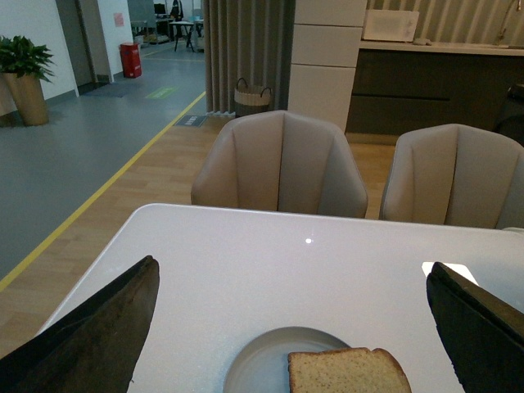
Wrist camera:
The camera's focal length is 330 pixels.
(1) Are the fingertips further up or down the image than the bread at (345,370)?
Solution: up
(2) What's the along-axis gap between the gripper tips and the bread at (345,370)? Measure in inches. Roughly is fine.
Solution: 7 in
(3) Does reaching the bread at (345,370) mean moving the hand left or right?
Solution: right
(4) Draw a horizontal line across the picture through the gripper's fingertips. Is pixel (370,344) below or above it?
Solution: below
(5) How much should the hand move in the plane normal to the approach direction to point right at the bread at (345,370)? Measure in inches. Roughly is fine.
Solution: right 4 in; down 13 in
